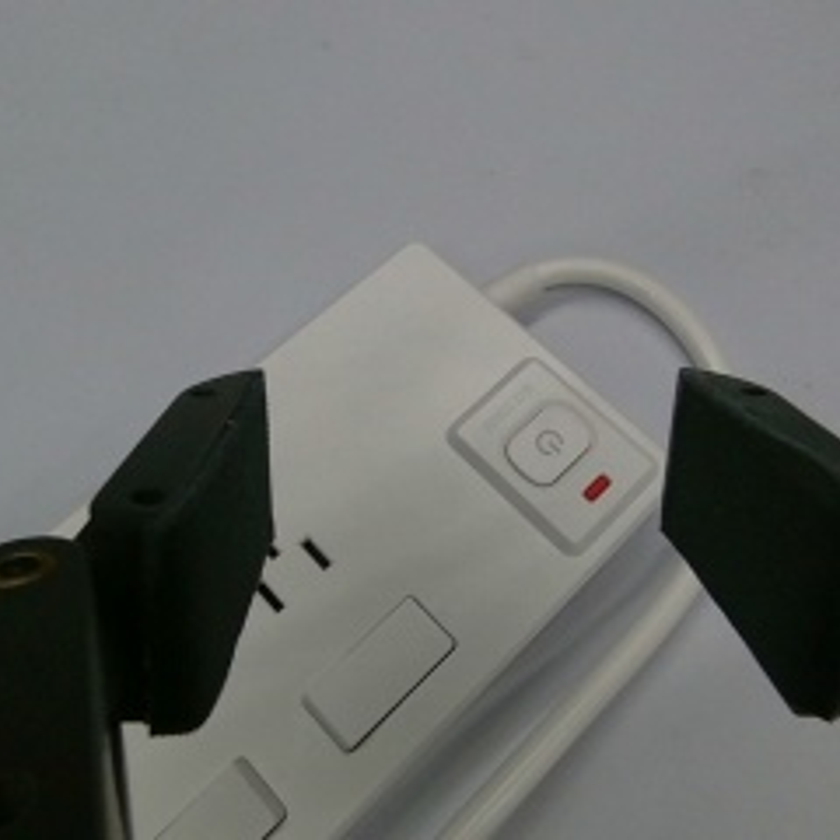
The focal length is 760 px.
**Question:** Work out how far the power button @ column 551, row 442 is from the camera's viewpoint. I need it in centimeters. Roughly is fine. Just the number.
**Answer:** 16

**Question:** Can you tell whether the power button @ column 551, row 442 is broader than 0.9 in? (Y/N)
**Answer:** N.

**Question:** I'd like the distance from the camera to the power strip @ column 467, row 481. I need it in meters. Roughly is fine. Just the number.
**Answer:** 0.16

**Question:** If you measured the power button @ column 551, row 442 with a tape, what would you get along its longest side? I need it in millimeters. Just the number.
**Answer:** 19

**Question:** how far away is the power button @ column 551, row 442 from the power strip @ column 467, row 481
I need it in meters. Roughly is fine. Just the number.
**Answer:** 0.02

